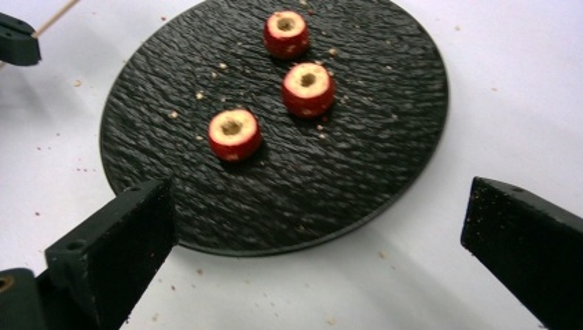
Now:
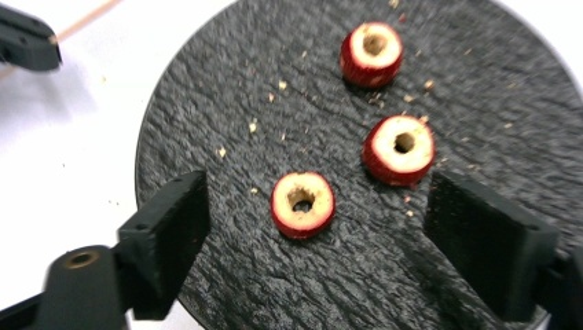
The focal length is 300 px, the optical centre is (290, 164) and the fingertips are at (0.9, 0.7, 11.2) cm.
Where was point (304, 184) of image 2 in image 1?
[234, 116]
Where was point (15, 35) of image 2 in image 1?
[3, 31]
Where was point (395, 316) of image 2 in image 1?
[313, 205]
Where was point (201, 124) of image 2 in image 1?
[157, 97]
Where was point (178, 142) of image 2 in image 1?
[137, 110]
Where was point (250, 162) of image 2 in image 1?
[197, 120]
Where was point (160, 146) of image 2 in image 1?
[122, 113]
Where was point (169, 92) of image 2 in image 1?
[131, 76]
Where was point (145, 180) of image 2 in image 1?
[108, 136]
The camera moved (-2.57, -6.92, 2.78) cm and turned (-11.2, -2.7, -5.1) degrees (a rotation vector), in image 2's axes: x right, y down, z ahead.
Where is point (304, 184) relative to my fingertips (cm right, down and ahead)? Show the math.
In image 1: (234, 116)
Lens distortion: small
With the camera's turn undone = (234, 116) rotated by (11.2, 2.7, 5.1) degrees = (253, 49)
Parallax in y = 49 − 184 = -135 px
Pixels from centre = 49 − 164 = -115 px
Depth = (focal length × move down − pixels from centre × move ahead) / parallax = (300 × (-6.92) − (-115) × 2.78) / (-135) = (-2076 − (-319.7)) / (-135) = -1756.3 / (-135) = 13.0 cm
Right of the camera = (x − centre x) × depth / focal length = (304 − 290) × 13.0 / 300 = 0.6 cm
Down from the camera = (y − centre y) × depth / focal length = (184 − 164) × 13.0 / 300 = 0.9 cm
Offset = (right, down, depth) − fingertips = (0.6, 0.9, 13.0) − (0.9, 0.7, 11.2) = (-0.3, 0.2, 1.8) cm
Would closing now pinch that exact spot? no
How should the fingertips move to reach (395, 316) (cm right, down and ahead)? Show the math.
In image 1: (313, 205)
Lens distortion: small
With the camera's turn undone = (313, 205) rotated by (11.2, 2.7, 5.1) degrees = (326, 149)
Parallax in y = 149 − 316 = -167 px
Pixels from centre = 149 − 164 = -15 px
Depth = (focal length × move down − pixels from centre × move ahead) / parallax = (300 × (-6.92) − (-15) × 2.78) / (-167) = (-2076 − (-41.7)) / (-167) = -2034.3 / (-167) = 12.2 cm
Right of the camera = (x − centre x) × depth / focal length = (395 − 290) × 12.2 / 300 = 4.3 cm
Down from the camera = (y − centre y) × depth / focal length = (316 − 164) × 12.2 / 300 = 6.2 cm
Offset = (right, down, depth) − fingertips = (4.3, 6.2, 12.2) − (0.9, 0.7, 11.2) = (3.4, 5.5, 1.0) cm
Would closing now pinch that exact spot? no
